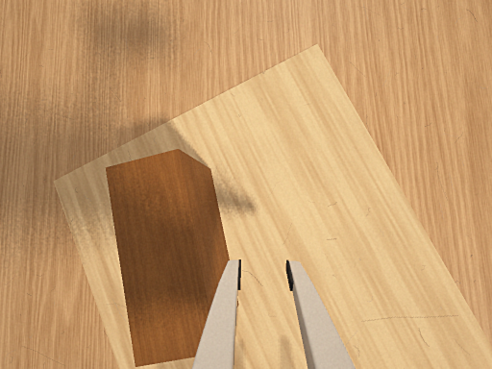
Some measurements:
Q: Q: lateral offset of the block from the end effector's fingertips. In millimeters, please. A rough figure will do.
A: For the block: 52 mm to the left.
Q: how far is the hand from the spot at pixel (332, 313) at the finger tips
In millimeters, please. A rough figure will do.
A: About 83 mm from the spot at pixel (332, 313).
Q: Give me the in-plane correction for aiming the gripper at the spot at pixel (60, 366). In millimeters, please. A rough figure will do.
A: Slide 160 mm to the left and 120 mm down.
Q: Which way, up or down in its own camera frame, should the end effector shift to point directly at the block?
A: Up from the camera's view.
Q: Horizontal alignment with the spot at pixel (194, 178) requires moving which way, left or right?
A: Left, that's it.
